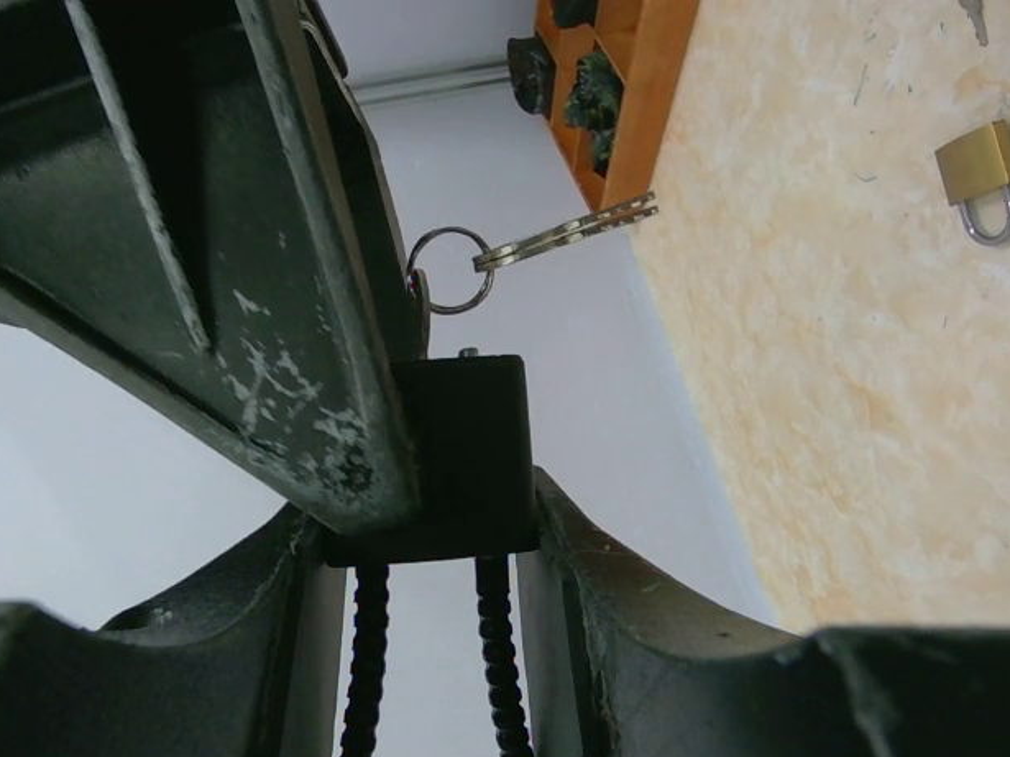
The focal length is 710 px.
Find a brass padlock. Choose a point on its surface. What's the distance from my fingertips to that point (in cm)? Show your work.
Where the fingertips would meet: at (435, 486), depth ~ 14.9 cm
Brass padlock: at (977, 160), depth ~ 34.9 cm
Ahead = object depth - fingertip depth = 34.9 - 14.9 = 20.0 cm
Right of the fingertips ~ 27.0 cm
Down from the fingertips ~ -13.6 cm
Distance = sqrt(ahead**2 + right**2 + down**2) = sqrt(20.0**2 + 27.0**2 + (-13.6)**2) = 36.2 cm
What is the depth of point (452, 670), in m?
0.69
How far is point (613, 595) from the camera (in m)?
0.08
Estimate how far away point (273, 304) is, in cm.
9.6
